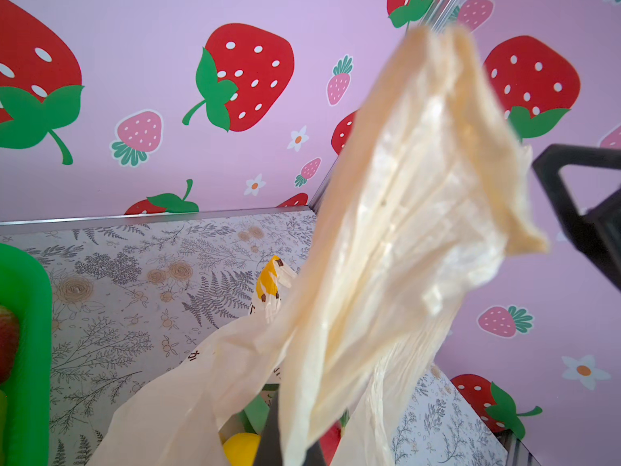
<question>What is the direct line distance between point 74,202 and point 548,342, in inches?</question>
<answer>roughly 36.2in</answer>
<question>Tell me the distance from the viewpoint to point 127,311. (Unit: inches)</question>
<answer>roughly 14.4in</answer>
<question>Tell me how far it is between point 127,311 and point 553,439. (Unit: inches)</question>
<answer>roughly 33.8in</answer>
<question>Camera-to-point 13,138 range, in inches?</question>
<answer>roughly 12.7in</answer>
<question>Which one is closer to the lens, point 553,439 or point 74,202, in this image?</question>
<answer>point 74,202</answer>
